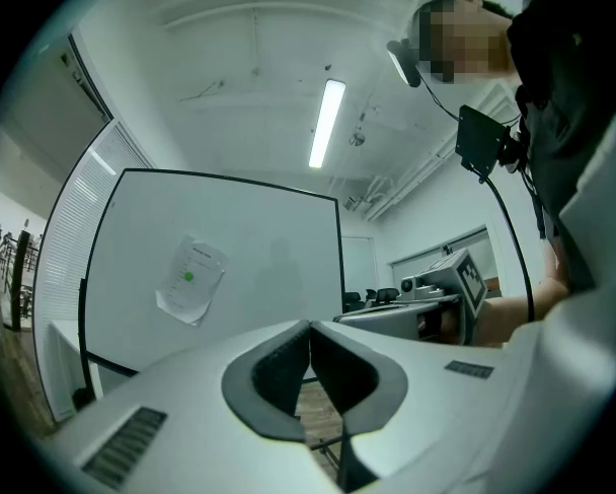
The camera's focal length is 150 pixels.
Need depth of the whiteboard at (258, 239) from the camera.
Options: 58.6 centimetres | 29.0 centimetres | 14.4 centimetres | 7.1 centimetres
58.6 centimetres
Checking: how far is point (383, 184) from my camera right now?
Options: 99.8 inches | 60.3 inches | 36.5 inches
99.8 inches
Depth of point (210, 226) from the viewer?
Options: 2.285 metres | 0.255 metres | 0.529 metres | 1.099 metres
0.529 metres
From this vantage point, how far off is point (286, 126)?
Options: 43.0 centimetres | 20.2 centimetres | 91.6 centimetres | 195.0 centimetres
195.0 centimetres
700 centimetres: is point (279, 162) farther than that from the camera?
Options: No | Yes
No
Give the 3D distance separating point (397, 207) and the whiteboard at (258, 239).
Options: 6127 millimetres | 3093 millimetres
3093 millimetres
